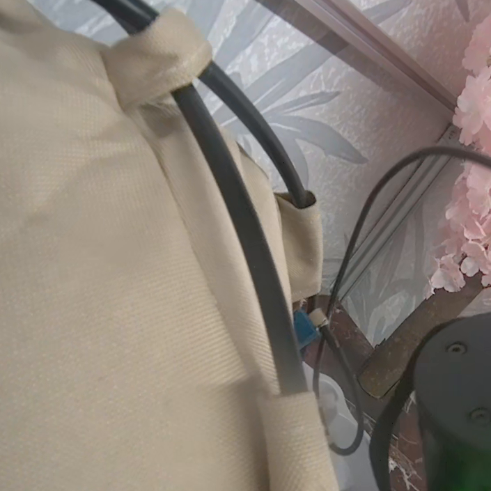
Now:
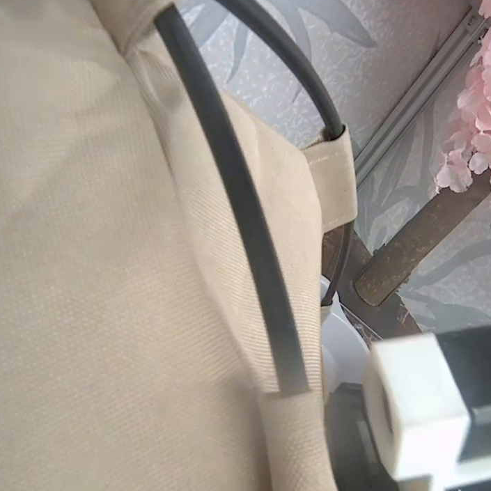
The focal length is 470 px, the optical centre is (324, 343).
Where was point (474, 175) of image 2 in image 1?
[466, 278]
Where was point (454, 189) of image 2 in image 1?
[448, 289]
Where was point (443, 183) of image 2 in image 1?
[437, 284]
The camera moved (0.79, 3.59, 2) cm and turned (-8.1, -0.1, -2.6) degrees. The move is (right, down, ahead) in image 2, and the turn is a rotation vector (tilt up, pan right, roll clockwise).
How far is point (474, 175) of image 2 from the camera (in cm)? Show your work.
Match in image 1: (466, 278)
Lens distortion: small, but non-square pixels can throw off triangulation
Depth by eye: about 60.8 cm
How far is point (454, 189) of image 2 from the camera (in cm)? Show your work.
Match in image 1: (448, 289)
Lens distortion: small, but non-square pixels can throw off triangulation
Depth by eye: about 61.0 cm
